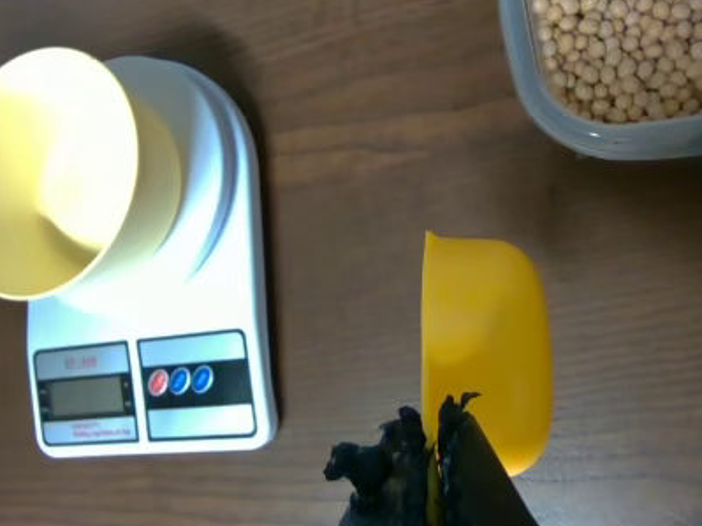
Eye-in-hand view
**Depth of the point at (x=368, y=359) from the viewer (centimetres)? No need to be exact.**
30 cm

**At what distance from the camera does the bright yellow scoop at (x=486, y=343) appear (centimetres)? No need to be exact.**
11 cm

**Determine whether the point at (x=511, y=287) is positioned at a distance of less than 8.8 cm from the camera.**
no

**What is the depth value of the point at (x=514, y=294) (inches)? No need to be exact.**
4 in

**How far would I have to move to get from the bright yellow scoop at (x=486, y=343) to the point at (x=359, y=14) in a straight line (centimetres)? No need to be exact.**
27 cm

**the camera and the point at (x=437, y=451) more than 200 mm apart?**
no

